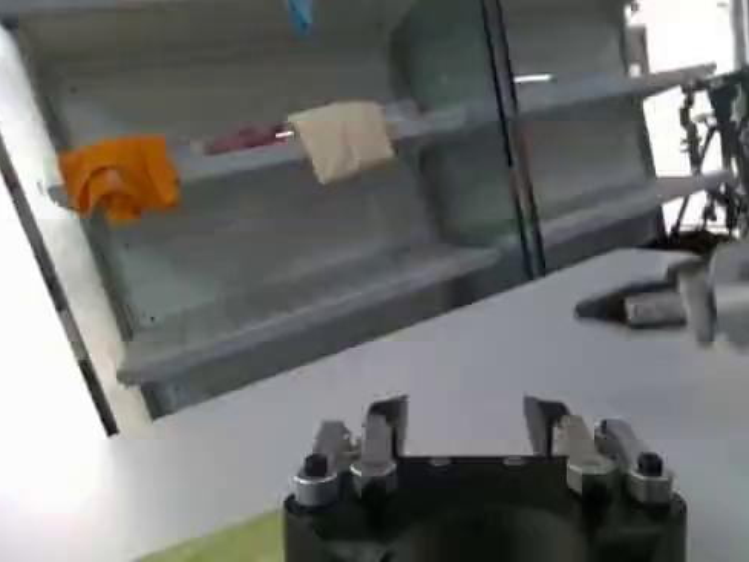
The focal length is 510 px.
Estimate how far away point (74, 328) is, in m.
0.855
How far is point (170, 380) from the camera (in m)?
1.330
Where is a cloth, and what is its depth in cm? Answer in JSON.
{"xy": [120, 173], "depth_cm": 93.4}
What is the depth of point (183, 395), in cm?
134.9
